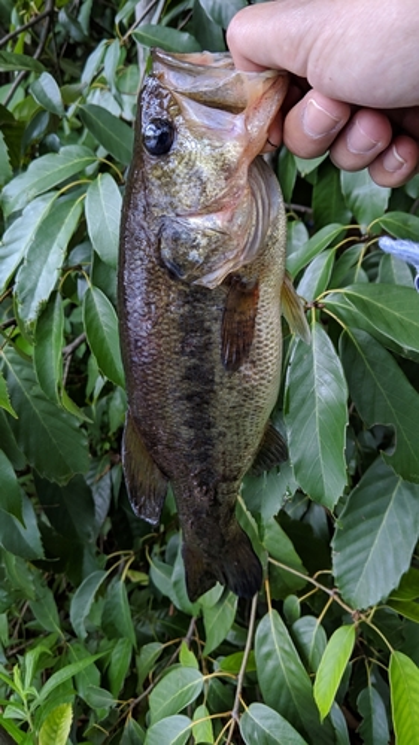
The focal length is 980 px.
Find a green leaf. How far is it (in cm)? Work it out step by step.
Location: (316, 417)
Opposite edges: (313, 324), (322, 504)
Apparent span = sqrt((322 - 313)^2 + (504 - 324)^2) = 180 px
True span ≈ 8.0 cm
Distance from the camera = focal length * true span / apparent span = 980 * 8.0 / 180 = 43.6 cm
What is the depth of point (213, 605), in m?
0.584
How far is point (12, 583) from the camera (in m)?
0.638
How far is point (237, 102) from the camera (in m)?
0.389
